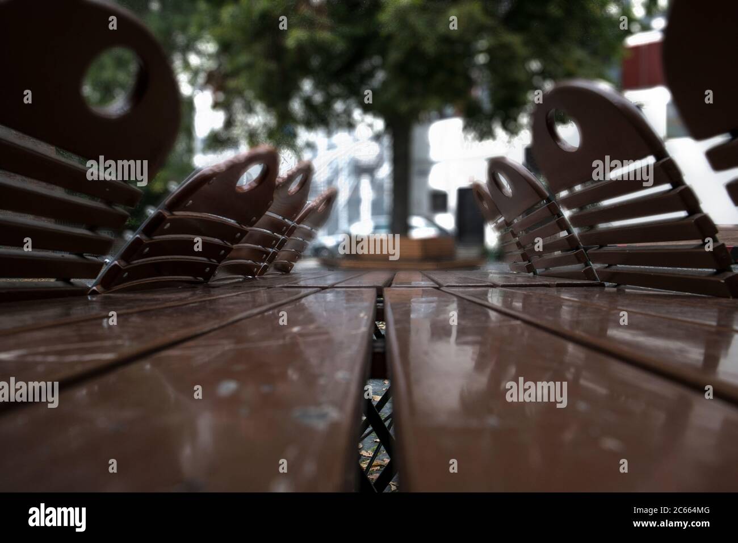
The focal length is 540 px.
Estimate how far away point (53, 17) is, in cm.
92.9
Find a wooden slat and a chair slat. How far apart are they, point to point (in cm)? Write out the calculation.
Wooden slat: pixel (663, 256), depth ≈ 127.6 cm
Chair slat: pixel (653, 231), depth ≈ 127.6 cm
Offset in the image plane ≈ 6.5 cm
Depth offset = 127.6 - 127.6 = 0.0 cm
Total distance = √(offset in the image plane² + depth offset²) = √(6.5² + 0.0²) = 6.5 cm
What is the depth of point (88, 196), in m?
1.154
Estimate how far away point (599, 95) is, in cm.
123.8
